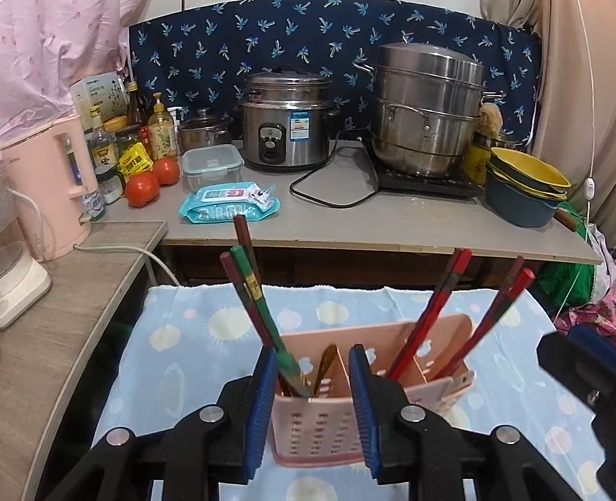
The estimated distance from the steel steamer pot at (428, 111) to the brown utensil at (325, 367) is 62 cm.
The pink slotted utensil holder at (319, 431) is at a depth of 23 cm.
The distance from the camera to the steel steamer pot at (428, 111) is 64 cm.
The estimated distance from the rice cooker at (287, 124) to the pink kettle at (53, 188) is 55 cm.
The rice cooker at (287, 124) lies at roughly 75 cm from the camera.
